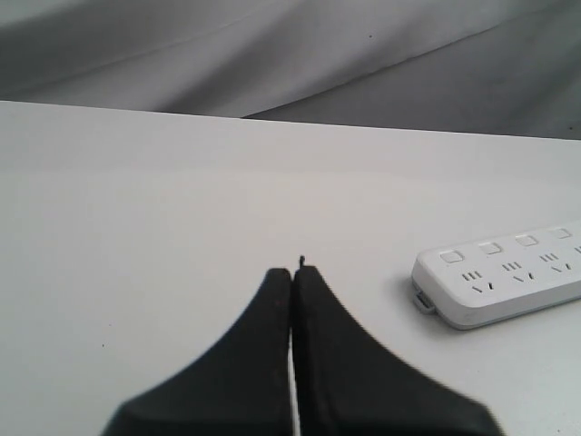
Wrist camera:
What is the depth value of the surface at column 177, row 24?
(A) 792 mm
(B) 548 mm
A

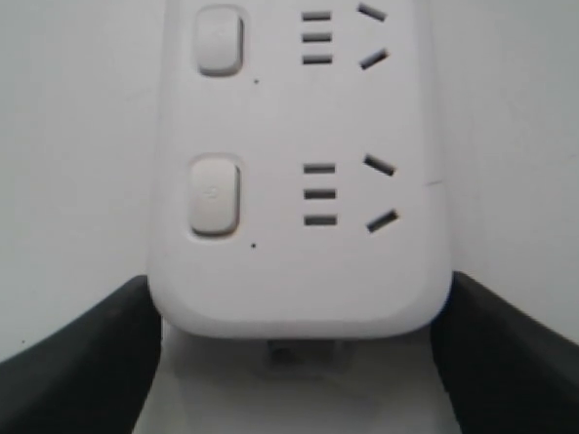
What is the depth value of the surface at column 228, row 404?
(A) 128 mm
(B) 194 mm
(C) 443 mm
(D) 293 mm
A

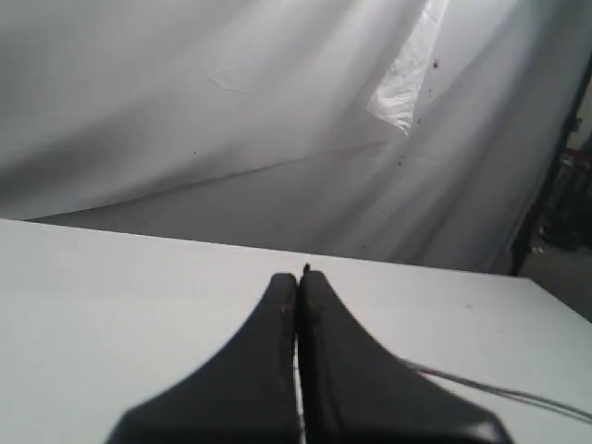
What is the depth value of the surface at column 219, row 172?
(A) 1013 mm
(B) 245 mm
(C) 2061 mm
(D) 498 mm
A

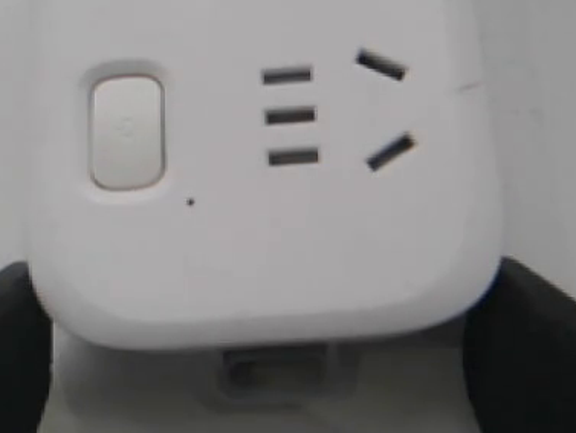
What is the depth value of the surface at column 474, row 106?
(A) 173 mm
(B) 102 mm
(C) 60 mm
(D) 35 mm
B

